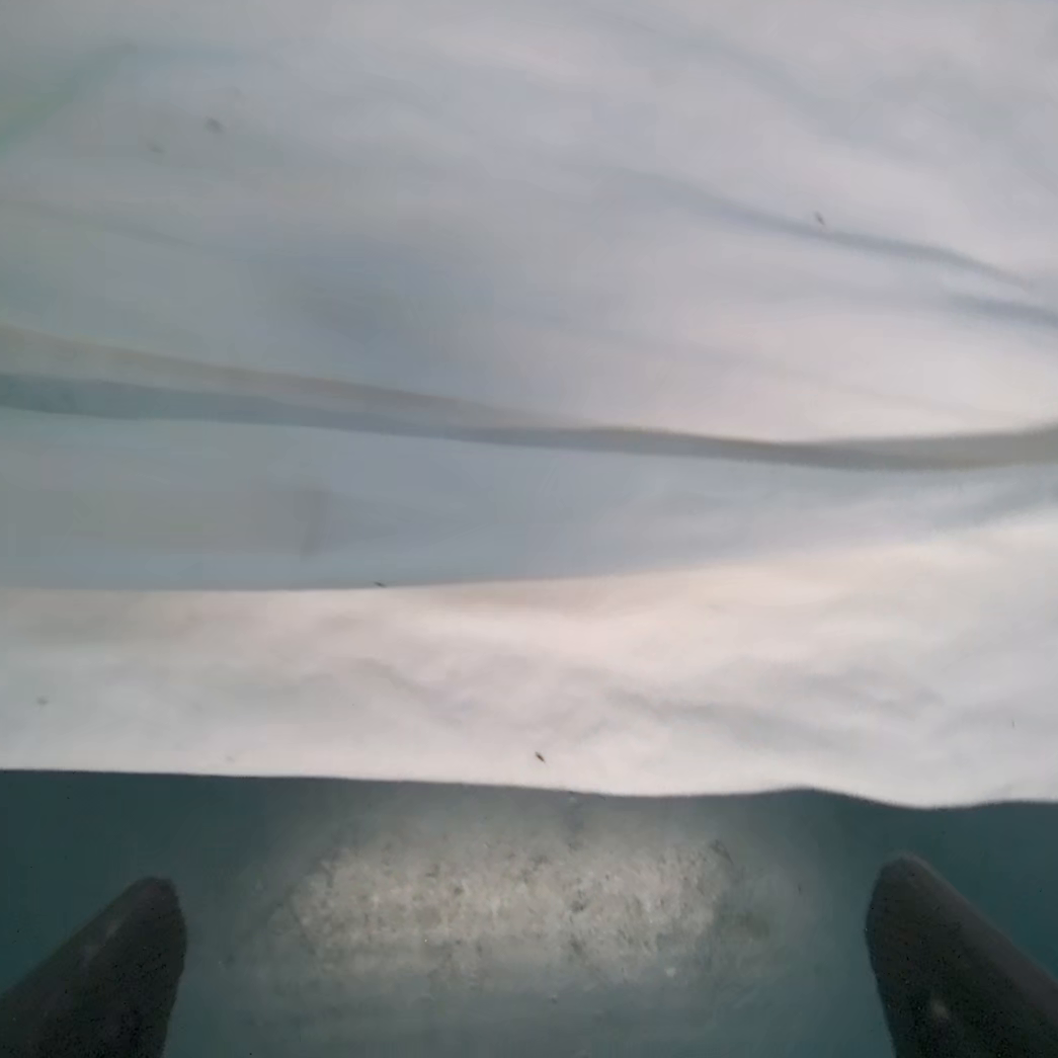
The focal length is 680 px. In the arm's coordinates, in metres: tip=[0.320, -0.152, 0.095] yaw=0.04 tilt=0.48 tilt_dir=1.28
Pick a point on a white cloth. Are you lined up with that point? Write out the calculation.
White cloth: pixel (496, 313)
Where the gripper would land: (451, 686)
Offset right in the image ≈ 0.012 m
Offset up in the image ≈ 0.090 m
Image right, in the arm's axes = (cos(yaw), sin(yaw)) = (cos(0.04), sin(0.04)) = (0.999, 0.040)
Image up, in the arm's axes = (-sin(yaw), cos(yaw)) = (-0.040, 0.999)
Move = offset right × image right + offset up × image up = 0.012 × (0.999, 0.040) + 0.090 × (-0.040, 0.999) = (0.008, 0.090) m
New position = tip + move = (0.320, -0.152) + (0.008, 0.090) = (0.328, -0.062) m
Distance to move = √(0.008² + 0.090²) = 0.090 m
Lined up (within 0.02 m)? 0.090 ≥ 0.02, so no
